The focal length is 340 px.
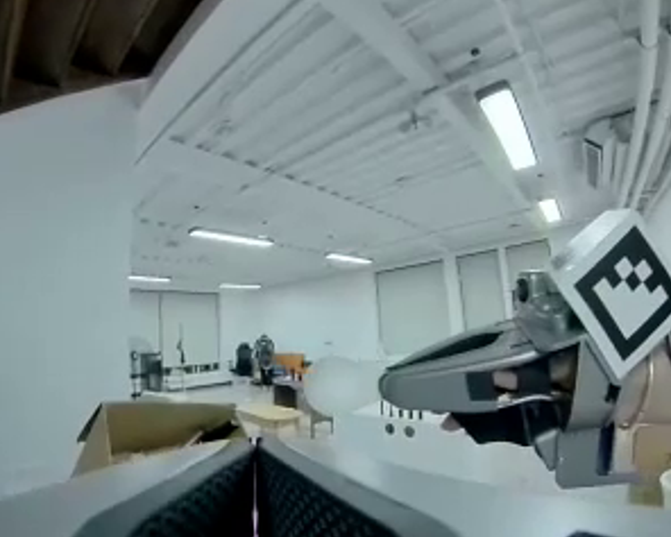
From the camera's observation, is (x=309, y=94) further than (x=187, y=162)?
No

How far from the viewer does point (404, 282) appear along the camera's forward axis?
574.8 centimetres

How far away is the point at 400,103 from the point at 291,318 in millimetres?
4078

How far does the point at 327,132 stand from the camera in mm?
2634

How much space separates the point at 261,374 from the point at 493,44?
4.95 meters

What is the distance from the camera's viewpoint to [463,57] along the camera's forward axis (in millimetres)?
1934

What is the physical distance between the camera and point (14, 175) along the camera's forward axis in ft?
3.32

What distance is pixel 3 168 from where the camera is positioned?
96.6 centimetres

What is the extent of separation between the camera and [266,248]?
450.0cm

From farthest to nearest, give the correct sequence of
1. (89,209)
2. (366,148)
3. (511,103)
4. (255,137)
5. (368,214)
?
(368,214) > (366,148) > (255,137) > (511,103) > (89,209)

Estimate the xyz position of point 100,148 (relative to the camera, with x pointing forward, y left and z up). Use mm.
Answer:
(1386, 1140, 618)

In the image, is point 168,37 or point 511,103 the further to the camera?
point 511,103

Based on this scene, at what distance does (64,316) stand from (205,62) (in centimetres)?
137.6

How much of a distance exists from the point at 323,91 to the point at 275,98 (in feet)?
1.05

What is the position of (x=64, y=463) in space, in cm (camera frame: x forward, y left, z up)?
(112.0, 118.7, -92.5)

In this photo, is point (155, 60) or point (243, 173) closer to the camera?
point (155, 60)

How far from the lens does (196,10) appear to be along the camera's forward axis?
124.4cm

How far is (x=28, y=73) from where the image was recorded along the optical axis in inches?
38.03

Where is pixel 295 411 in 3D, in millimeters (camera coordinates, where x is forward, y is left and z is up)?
(4360, 474, -1907)

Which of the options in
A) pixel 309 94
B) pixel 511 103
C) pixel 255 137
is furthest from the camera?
pixel 255 137

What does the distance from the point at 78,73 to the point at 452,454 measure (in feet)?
12.42

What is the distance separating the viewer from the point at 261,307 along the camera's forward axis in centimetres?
569.0

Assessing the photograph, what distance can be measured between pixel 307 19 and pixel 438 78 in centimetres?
86.3
